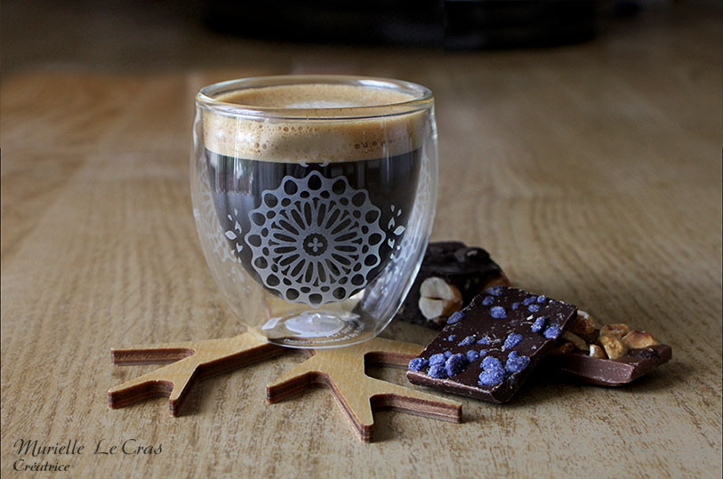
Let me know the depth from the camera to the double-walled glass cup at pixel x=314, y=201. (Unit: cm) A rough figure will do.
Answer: The double-walled glass cup at pixel x=314, y=201 sits about 39 cm away.
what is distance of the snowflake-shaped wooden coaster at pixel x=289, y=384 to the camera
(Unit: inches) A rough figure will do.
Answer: The depth is 15 in.
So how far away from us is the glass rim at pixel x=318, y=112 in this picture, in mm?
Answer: Depth: 379 mm.
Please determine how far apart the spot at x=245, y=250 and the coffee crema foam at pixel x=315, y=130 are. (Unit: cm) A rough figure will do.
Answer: Somewhere around 5 cm.
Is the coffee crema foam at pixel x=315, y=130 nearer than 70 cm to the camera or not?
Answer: Yes
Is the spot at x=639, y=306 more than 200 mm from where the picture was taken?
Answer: Yes
